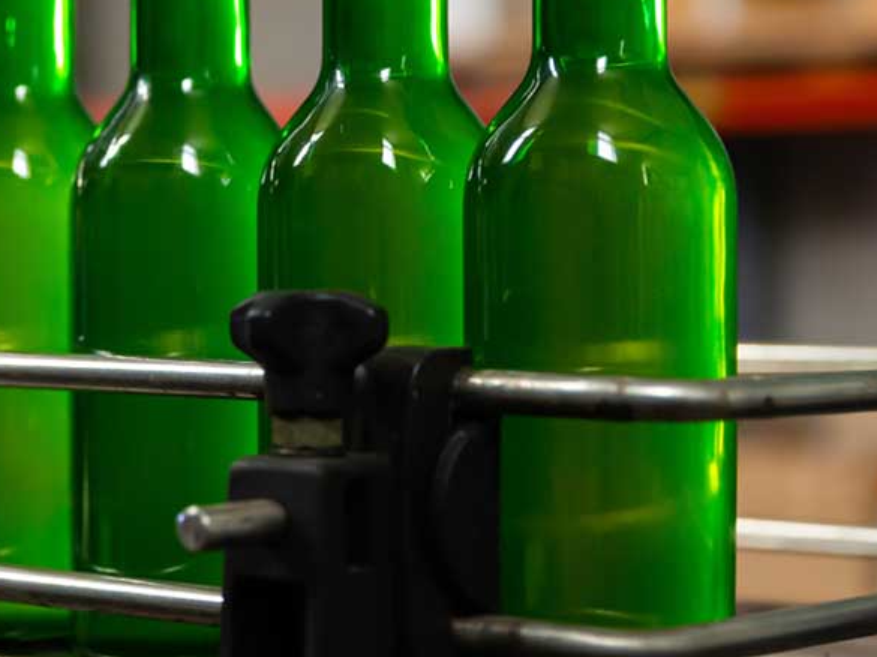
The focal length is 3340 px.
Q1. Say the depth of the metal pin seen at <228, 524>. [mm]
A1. 909 mm

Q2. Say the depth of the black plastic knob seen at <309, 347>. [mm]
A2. 938 mm

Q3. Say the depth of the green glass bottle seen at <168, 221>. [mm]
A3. 1085 mm

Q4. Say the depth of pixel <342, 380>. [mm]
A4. 938 mm

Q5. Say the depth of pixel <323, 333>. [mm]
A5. 935 mm

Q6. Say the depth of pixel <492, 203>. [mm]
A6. 1002 mm

